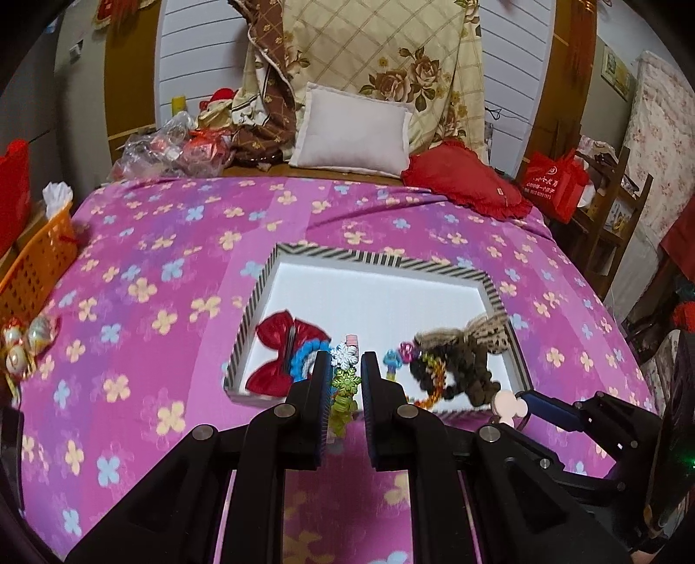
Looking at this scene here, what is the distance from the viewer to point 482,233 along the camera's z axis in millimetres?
556

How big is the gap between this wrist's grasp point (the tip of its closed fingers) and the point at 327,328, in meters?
0.185

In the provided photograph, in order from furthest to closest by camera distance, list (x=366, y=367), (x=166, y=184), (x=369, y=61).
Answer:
1. (x=369, y=61)
2. (x=166, y=184)
3. (x=366, y=367)

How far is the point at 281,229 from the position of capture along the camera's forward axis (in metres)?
0.430

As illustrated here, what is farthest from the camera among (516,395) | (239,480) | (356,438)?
(356,438)

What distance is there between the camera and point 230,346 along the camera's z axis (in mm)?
277

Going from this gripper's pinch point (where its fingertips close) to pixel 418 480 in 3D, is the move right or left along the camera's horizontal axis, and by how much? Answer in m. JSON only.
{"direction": "right", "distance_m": 0.018}

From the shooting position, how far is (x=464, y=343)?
0.283 m

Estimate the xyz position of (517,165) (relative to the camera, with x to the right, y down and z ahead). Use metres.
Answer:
(0.862, -0.638, 1.045)

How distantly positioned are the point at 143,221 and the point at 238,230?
0.249 metres

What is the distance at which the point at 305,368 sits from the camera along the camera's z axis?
25.5cm

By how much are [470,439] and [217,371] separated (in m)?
0.260

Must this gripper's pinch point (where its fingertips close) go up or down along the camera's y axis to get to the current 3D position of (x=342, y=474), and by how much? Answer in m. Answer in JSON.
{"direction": "down", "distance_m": 0.128}

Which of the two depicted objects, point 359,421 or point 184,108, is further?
point 184,108

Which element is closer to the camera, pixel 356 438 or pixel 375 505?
pixel 375 505

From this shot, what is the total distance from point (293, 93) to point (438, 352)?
93.3cm

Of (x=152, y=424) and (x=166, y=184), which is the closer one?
(x=152, y=424)

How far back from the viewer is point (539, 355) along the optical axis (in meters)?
0.317

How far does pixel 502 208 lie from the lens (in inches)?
25.26

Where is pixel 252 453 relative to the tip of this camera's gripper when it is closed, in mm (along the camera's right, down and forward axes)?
(-25, 8, -72)

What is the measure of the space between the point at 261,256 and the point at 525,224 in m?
0.701

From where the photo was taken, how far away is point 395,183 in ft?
2.636

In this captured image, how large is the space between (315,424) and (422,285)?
34.0cm

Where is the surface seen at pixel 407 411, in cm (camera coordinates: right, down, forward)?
(1.9, 3.9, 7.8)

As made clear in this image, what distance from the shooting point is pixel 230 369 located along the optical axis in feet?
0.730

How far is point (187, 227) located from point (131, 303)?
0.662ft

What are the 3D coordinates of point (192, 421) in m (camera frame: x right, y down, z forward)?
(-0.152, 0.128, 0.207)
